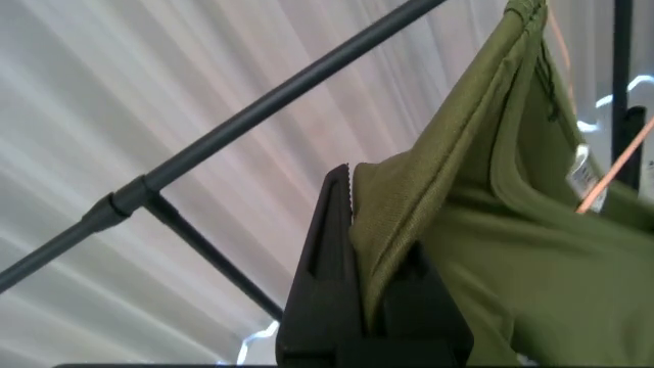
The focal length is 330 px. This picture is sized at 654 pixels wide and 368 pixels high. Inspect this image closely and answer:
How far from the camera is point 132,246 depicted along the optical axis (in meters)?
1.095

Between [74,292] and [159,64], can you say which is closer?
[159,64]

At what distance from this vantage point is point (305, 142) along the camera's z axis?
1.160 m

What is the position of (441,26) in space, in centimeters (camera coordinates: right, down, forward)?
(38.5, -53.1, 110.0)

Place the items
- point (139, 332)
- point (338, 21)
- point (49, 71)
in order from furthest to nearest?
point (139, 332)
point (338, 21)
point (49, 71)

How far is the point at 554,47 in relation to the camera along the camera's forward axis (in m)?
1.262

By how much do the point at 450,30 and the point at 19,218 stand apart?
1.451 metres

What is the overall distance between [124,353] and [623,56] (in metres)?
1.610

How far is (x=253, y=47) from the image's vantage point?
940 millimetres

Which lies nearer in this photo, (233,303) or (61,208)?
(61,208)

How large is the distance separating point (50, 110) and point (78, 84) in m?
0.098

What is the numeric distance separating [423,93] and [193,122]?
2.579 feet

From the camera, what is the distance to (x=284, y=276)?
1410 millimetres

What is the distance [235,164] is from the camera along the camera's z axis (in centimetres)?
110.7

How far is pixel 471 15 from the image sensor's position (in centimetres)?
112.4

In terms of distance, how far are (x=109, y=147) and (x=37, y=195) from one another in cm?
26.2

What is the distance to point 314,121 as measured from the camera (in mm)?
1132

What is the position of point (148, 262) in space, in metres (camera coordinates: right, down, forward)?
(-0.618, 0.266, 1.152)

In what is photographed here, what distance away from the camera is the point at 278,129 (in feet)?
3.608

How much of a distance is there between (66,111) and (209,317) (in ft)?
2.998

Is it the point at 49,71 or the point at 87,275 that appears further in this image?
the point at 87,275

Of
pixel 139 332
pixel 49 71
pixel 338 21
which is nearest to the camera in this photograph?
pixel 49 71

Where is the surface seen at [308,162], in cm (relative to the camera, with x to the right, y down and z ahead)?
(-6.4, -8.5, 120.3)
